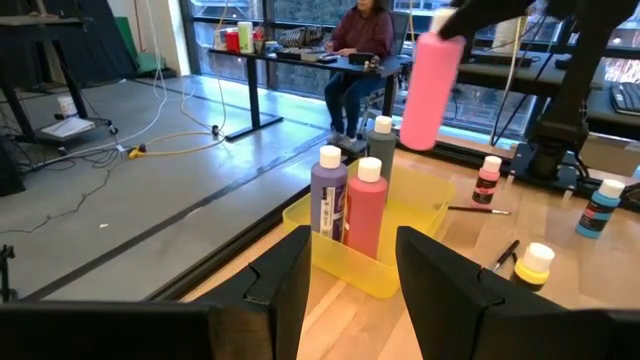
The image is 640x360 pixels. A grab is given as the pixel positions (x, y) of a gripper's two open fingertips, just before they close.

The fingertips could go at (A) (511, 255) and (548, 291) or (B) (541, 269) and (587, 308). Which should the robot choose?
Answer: A

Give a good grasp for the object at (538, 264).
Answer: [[506, 259], [556, 283]]

